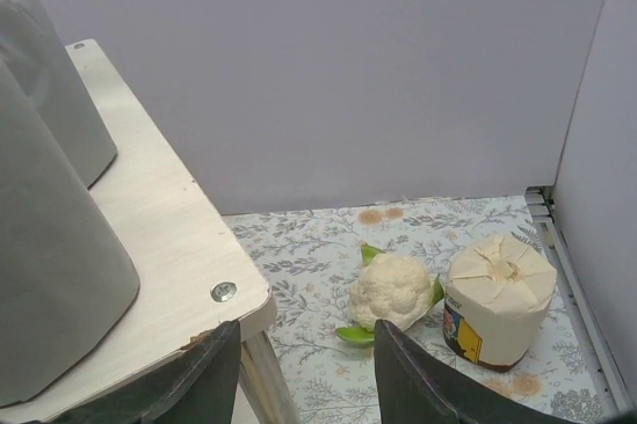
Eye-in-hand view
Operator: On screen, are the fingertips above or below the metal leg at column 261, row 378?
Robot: Above.
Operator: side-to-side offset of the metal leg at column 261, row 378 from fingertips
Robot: Left: 25 millimetres.
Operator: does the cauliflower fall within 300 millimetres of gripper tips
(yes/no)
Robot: No.
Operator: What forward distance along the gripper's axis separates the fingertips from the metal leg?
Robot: About 34 millimetres.
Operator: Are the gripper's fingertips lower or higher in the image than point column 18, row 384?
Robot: Higher.
